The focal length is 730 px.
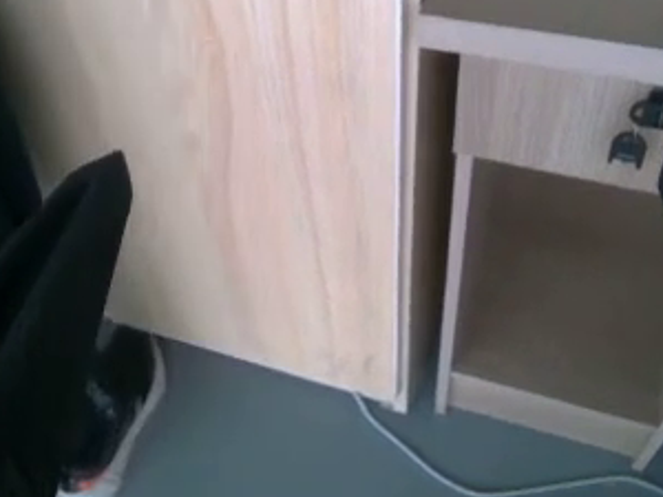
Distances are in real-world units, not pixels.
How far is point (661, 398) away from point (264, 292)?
486 millimetres

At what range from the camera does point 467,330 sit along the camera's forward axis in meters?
0.941

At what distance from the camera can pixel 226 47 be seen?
21.50 inches

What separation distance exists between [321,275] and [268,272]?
0.062 metres

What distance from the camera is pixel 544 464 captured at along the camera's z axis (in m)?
0.963

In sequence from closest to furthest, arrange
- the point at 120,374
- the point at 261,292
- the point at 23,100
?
1. the point at 23,100
2. the point at 261,292
3. the point at 120,374

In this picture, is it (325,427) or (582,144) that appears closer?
(582,144)

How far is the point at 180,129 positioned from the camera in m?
0.637

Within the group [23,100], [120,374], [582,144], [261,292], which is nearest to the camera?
[582,144]

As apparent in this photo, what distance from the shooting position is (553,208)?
3.416 feet

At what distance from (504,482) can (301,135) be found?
58.3 cm

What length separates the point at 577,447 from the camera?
38.31 inches

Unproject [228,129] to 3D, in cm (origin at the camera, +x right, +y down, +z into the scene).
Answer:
(-8.7, -10.2, 61.9)

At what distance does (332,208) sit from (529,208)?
47.4cm

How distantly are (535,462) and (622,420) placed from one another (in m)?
0.137

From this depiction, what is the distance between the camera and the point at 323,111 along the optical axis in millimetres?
570

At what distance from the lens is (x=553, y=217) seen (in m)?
1.032

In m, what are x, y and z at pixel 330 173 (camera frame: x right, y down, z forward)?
(0.000, -0.065, 0.625)

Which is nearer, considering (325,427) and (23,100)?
(23,100)

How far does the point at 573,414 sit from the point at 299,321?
360 millimetres

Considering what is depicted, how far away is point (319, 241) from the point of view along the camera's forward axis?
0.706 meters

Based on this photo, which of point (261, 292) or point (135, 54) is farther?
point (261, 292)

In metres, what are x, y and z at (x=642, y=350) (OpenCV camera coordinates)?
(0.390, 0.127, 0.921)
